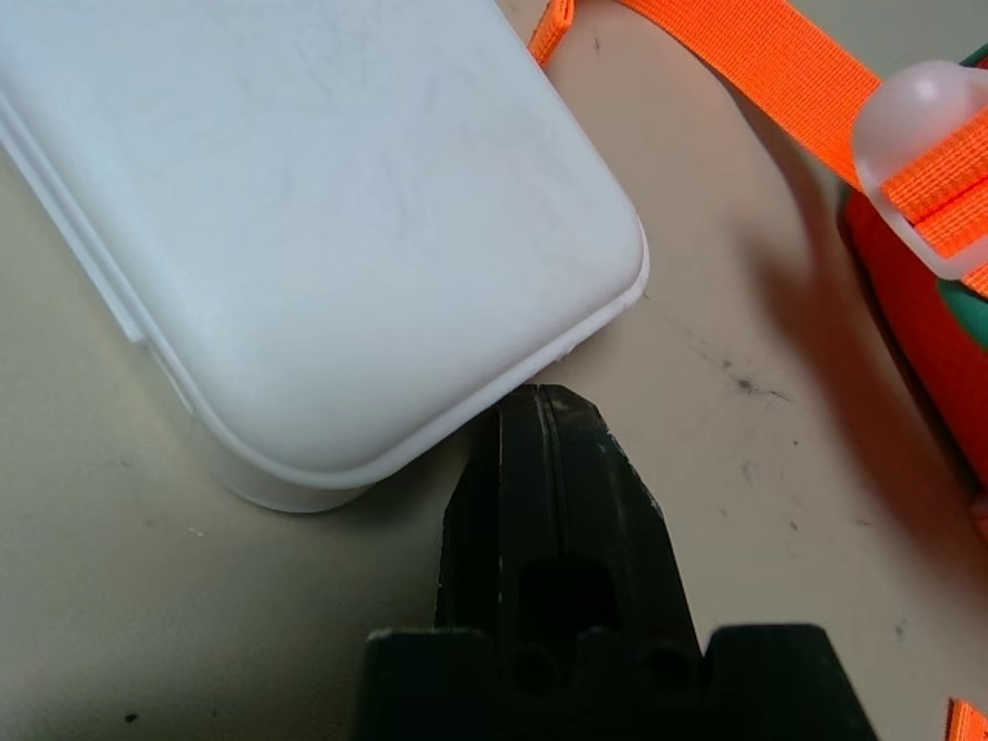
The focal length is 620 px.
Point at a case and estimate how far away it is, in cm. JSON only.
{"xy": [311, 203], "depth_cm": 9.3}
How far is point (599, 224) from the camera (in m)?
0.115
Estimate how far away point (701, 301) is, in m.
0.173
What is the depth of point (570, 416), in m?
0.100
